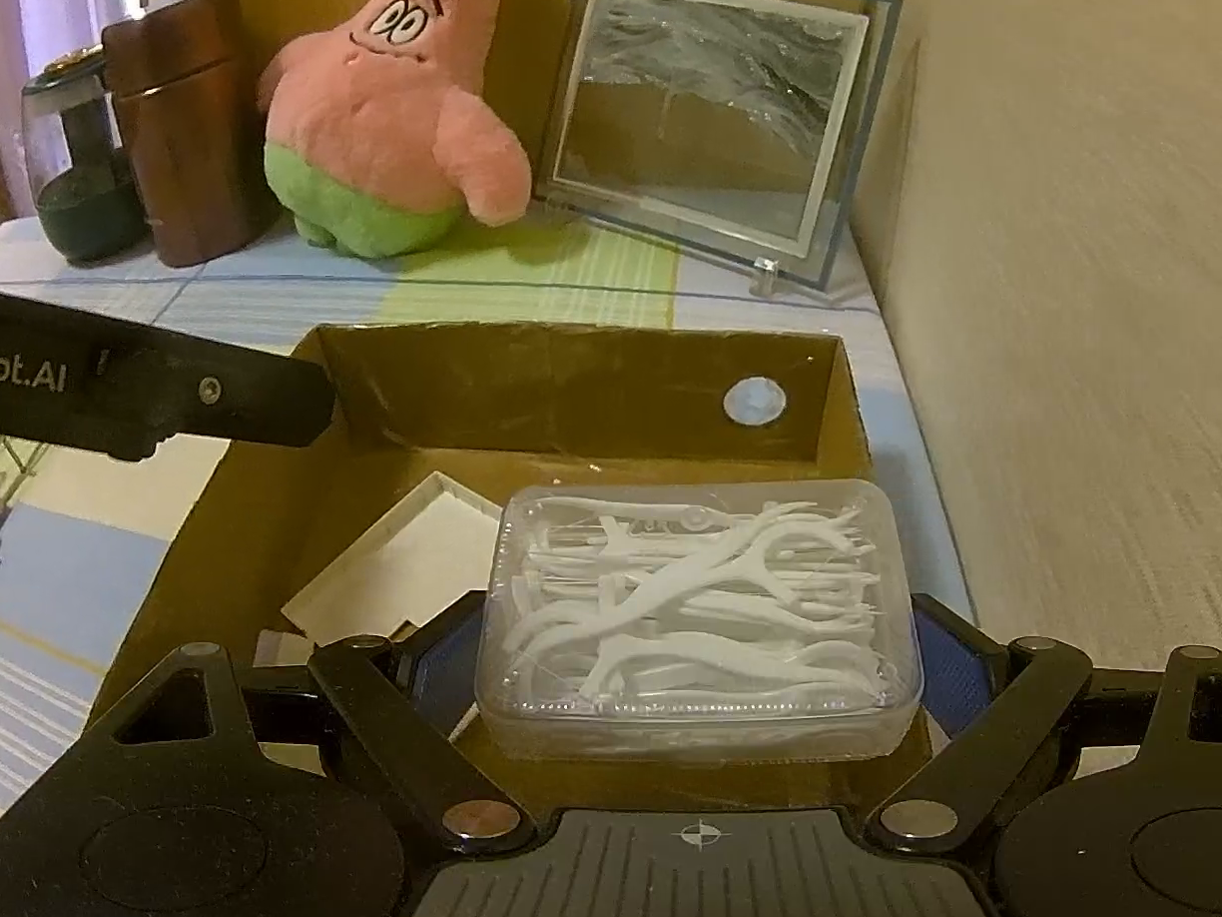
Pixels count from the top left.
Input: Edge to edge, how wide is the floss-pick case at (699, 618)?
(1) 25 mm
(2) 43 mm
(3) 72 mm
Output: (3)
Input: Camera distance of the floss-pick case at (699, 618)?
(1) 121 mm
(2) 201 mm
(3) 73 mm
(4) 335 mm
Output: (1)
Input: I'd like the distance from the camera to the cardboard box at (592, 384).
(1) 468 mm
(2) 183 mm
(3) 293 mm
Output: (3)
